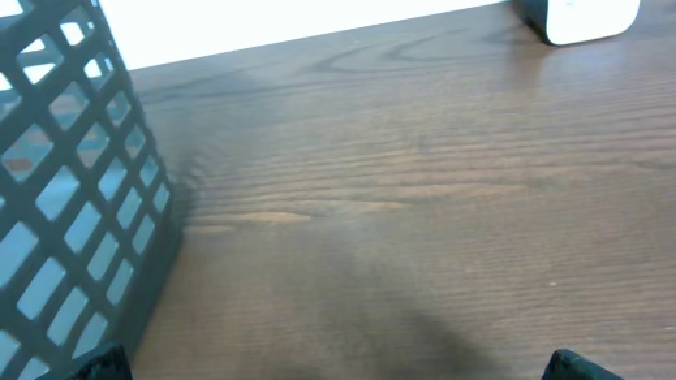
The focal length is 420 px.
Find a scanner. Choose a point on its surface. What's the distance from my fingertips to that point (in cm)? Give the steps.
Where the fingertips would meet: pixel (328, 373), depth ≈ 9.5 cm
Scanner: pixel (585, 8), depth ≈ 41.1 cm
Ahead = object depth - fingertip depth = 41.1 - 9.5 = 31.6 cm
Right of the fingertips ≈ 24.9 cm
Down from the fingertips ≈ -24.6 cm
Total distance = √(ahead² + right² + down²) = √(31.6² + 24.9² + (-24.6)²) = 47.2 cm
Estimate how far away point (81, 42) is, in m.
0.21
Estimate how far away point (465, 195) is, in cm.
31.1
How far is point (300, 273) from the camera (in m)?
0.29
